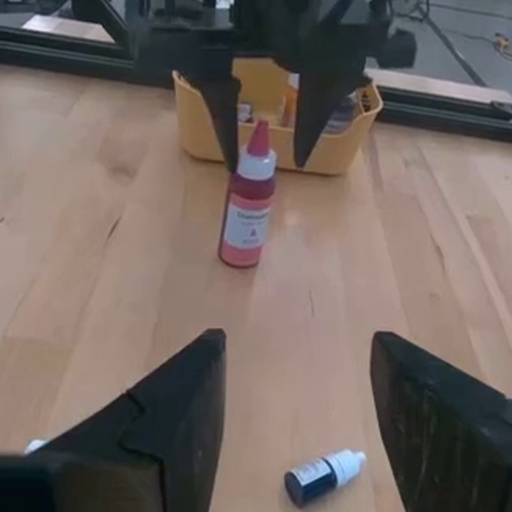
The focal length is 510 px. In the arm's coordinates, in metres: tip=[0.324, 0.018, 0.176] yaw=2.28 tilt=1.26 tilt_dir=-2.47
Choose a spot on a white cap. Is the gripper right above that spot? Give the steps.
White cap: pixel (344, 459)
Going straight down, the gripper lands: below the image
Offset right in the image: about 0.063 m
Offset up in the image: about 0.081 m
Image right, in the arm's axes = (cos(yaw), sin(yaw)) = (cos(2.28), sin(2.28)) = (-0.651, 0.759)
Image up, in the arm's axes = (-sin(yaw), cos(yaw)) = (-0.759, -0.651)
Move = offset right * image right + offset up * image up = 0.063 * (-0.651, 0.759) + 0.081 * (-0.759, -0.651) = (-0.102, -0.005) m
Goal = tip + move = (0.324, 0.018) + (-0.102, -0.005) = (0.222, 0.013) m
Length of the move = sqrt((-0.102)^2 + (-0.005)^2) = 0.102 m
Lined up (within 0.02 m)? 0.102 >= 0.02, so no
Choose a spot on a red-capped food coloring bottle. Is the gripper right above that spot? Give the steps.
Red-capped food coloring bottle: pixel (250, 182)
Going straight down, the gripper lands: below the image
Offset right in the image: about -0.001 m
Offset up in the image: about 0.249 m
Image right, in the arm's axes = (cos(yaw), sin(yaw)) = (cos(2.28), sin(2.28)) = (-0.651, 0.759)
Image up, in the arm's axes = (-sin(yaw), cos(yaw)) = (-0.759, -0.651)
Move = offset right * image right + offset up * image up = -0.001 * (-0.651, 0.759) + 0.249 * (-0.759, -0.651) = (-0.188, -0.163) m
Goal = tip + move = (0.324, 0.018) + (-0.188, -0.163) = (0.136, -0.145) m
Length of the move = sqrt((-0.188)^2 + (-0.163)^2) = 0.249 m
Lined up (within 0.02 m)? 0.249 >= 0.02, so no
